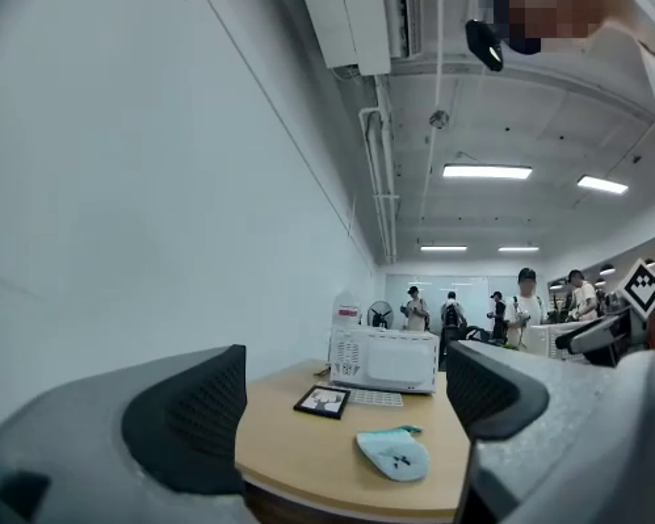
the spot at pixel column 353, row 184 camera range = 9.7 ft
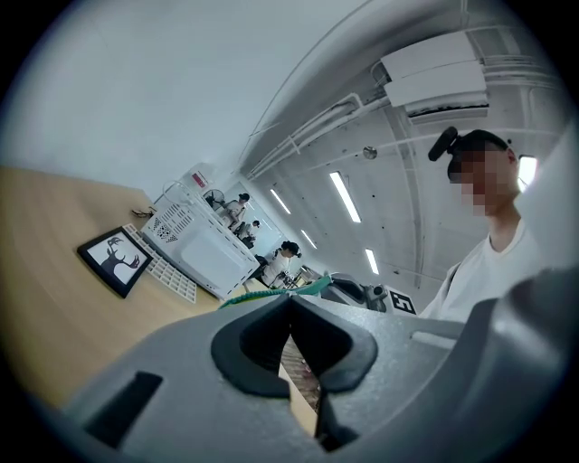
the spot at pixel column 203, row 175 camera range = 4.7 ft
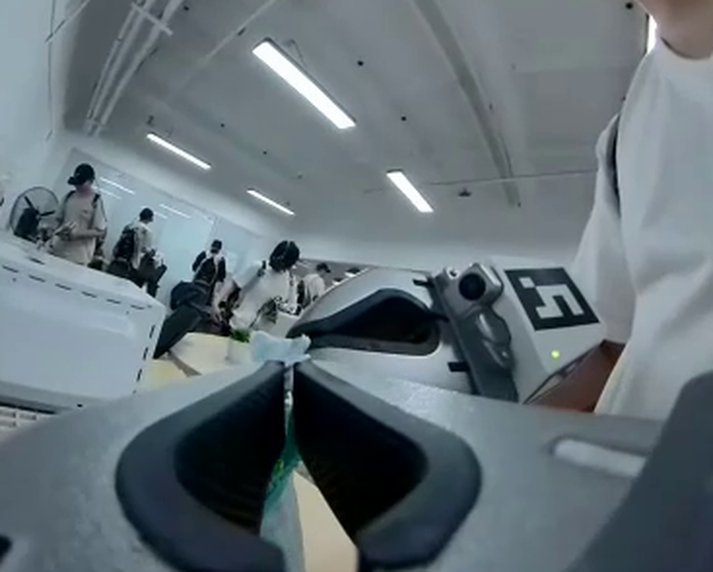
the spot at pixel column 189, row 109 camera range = 12.5 ft
